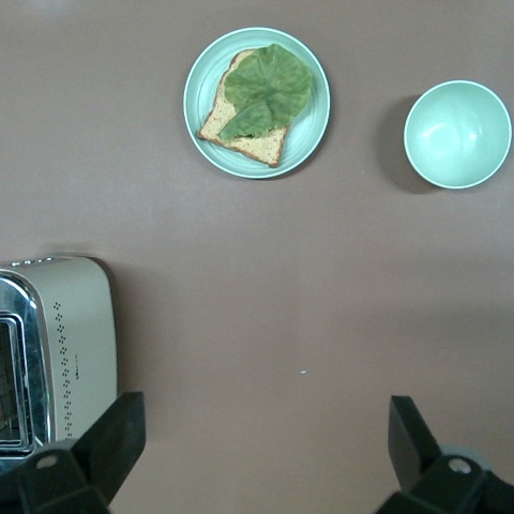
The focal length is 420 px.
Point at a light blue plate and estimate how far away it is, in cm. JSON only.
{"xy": [307, 127], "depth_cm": 57.2}
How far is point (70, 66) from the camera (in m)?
0.583
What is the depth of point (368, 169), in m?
0.582
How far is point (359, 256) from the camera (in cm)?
59.4
